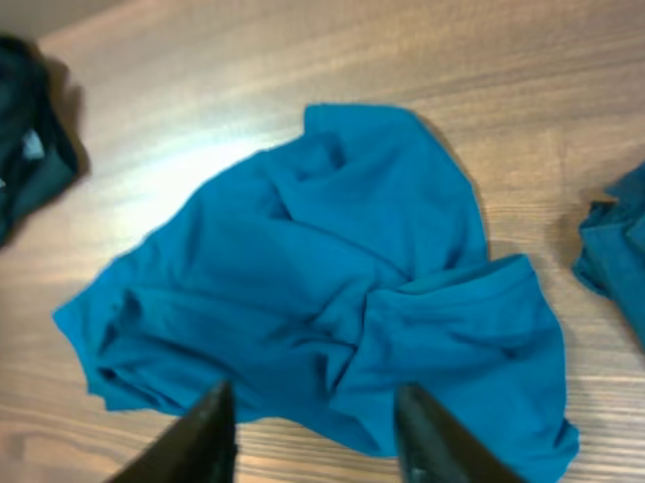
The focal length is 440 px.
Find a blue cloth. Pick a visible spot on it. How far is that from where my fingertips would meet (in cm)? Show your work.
Where the fingertips would meet: at (323, 400), depth ≈ 9.5 cm
Blue cloth: at (316, 290), depth ≈ 46.0 cm
Forward = object depth - fingertip depth = 46.0 - 9.5 = 36.5 cm
Right of the fingertips ≈ -0.9 cm
Down from the fingertips ≈ 1.8 cm
Total distance = √(forward² + right² + down²) = √(36.5² + (-0.9)² + 1.8²) = 36.6 cm
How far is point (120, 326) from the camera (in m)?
0.55
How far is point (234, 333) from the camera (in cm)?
49.9
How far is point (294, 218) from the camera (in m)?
0.47
